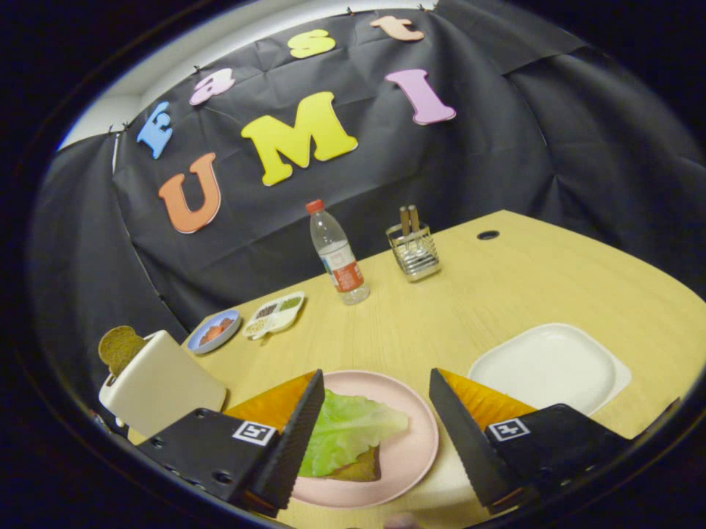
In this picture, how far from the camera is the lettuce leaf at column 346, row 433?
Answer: 16.5 cm
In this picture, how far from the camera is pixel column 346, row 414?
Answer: 18.4 cm
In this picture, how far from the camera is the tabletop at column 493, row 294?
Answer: 31.1 cm
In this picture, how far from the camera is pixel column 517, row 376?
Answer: 16.2 cm
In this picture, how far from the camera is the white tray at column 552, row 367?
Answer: 14.3 cm
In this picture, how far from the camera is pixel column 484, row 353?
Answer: 21.9 cm
